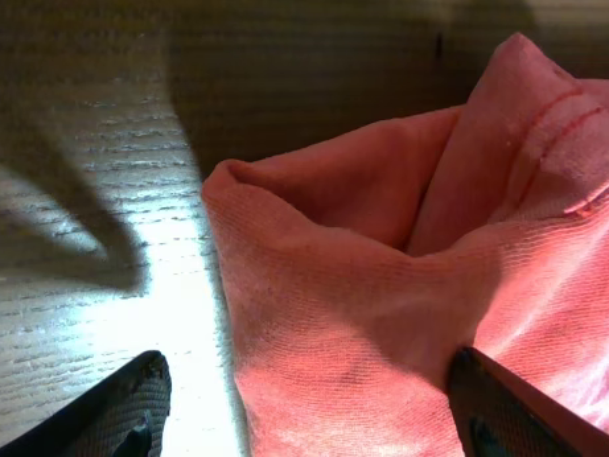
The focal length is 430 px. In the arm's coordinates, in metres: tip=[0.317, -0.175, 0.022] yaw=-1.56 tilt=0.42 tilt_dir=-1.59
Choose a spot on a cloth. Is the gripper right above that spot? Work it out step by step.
Cloth: pixel (502, 223)
Where the gripper would land: (307, 371)
Error right in the picture ≈ 0.040 m
Error up in the picture ≈ 0.033 m
Picture right, in the arm's axes = (cos(yaw), sin(yaw)) = (cos(-1.56), sin(-1.56)) = (0.011, -1.000)
Picture up, in the arm's axes = (-sin(yaw), cos(yaw)) = (1.000, 0.011)
Move = error right × picture right + error up × picture up = 0.040 × (0.011, -1.000) + 0.033 × (1.000, 0.011) = (0.033, -0.040) m
Target = tip + move = (0.317, -0.175) + (0.033, -0.040) = (0.350, -0.215) m
Distance to move = √(0.033² + (-0.040)²) = 0.052 m
Lined up (within 0.02 m)? 0.052 ≥ 0.02, so no
